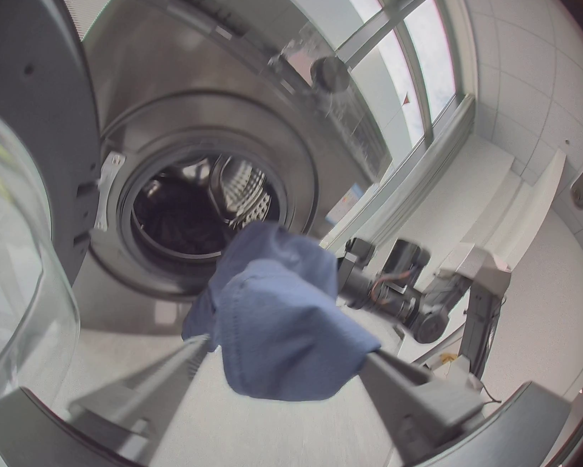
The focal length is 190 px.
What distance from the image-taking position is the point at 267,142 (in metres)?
0.268

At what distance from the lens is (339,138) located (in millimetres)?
307

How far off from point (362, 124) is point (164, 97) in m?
0.322

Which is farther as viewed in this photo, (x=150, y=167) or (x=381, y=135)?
(x=381, y=135)

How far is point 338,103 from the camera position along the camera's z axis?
0.261 m

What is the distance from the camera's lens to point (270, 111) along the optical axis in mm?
233

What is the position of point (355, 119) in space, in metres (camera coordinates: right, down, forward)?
(0.119, -0.204, 0.298)

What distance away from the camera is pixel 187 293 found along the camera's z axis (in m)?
0.395

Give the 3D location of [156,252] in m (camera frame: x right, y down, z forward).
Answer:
(-0.296, 0.041, 0.342)

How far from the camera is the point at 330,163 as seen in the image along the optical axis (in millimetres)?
341

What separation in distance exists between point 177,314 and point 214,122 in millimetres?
477

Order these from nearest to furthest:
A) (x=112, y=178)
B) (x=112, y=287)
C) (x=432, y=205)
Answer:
(x=112, y=178), (x=112, y=287), (x=432, y=205)

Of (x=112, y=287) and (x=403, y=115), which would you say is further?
(x=403, y=115)

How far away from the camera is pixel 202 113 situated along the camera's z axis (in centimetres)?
19.7

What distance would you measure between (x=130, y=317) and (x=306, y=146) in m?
0.573

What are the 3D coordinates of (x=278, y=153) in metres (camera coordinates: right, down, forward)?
(-0.020, -0.131, 0.288)

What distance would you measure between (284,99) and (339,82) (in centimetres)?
9.5

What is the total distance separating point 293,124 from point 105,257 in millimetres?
397

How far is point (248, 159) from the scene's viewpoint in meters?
0.268

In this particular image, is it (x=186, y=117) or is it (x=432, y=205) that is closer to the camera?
(x=186, y=117)

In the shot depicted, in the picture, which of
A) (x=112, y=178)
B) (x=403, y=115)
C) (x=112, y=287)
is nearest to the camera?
(x=112, y=178)

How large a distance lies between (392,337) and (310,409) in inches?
79.23

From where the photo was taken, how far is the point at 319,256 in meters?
0.212
